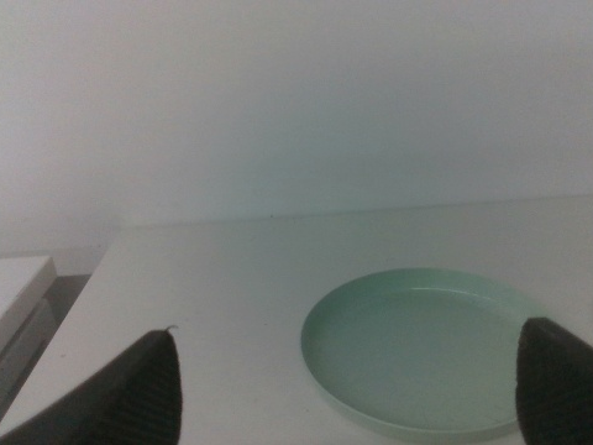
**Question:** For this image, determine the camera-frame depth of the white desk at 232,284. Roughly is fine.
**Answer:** Maybe 52 centimetres.

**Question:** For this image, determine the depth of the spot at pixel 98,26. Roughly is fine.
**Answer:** Maybe 55 centimetres.

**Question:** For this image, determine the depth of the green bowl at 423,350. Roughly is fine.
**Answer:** Maybe 41 centimetres.

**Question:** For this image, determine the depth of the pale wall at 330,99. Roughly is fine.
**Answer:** Maybe 59 centimetres.

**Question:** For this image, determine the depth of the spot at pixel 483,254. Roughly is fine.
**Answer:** Maybe 54 centimetres.

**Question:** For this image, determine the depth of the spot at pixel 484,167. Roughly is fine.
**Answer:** Maybe 63 centimetres.

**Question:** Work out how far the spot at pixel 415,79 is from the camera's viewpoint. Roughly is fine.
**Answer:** The depth is 58 centimetres.

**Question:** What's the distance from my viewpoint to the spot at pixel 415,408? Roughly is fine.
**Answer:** Roughly 36 centimetres from the viewpoint.

